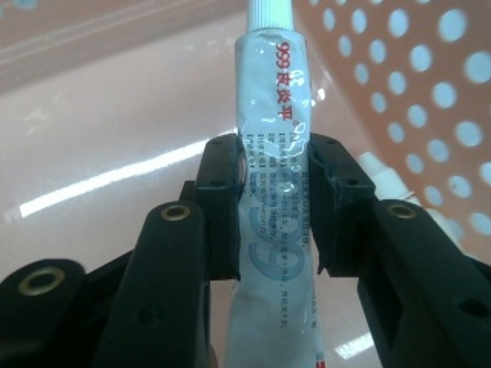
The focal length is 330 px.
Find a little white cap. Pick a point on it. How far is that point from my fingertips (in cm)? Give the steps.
Where the fingertips would meet: pixel (268, 169), depth ~ 10.8 cm
Little white cap: pixel (270, 19), depth ~ 9.2 cm
Ahead = object depth - fingertip depth = 9.2 - 10.8 = -1.6 cm
Right of the fingertips ~ 0.0 cm
Down from the fingertips ~ -4.1 cm
Total distance = sqrt(ahead**2 + right**2 + down**2) = sqrt((-1.6)**2 + 0.0**2 + (-4.1)**2) = 4.4 cm
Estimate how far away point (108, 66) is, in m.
0.160
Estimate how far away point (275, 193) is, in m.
0.095
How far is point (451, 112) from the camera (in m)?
0.110
